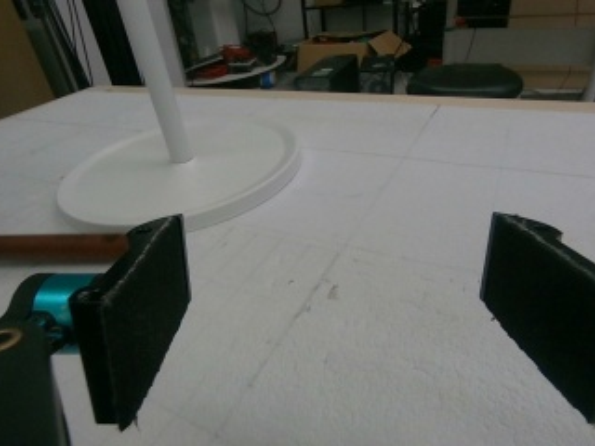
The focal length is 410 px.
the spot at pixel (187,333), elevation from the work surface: 0 mm
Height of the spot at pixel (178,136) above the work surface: 34 mm
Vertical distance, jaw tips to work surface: 82 mm
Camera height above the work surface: 151 mm
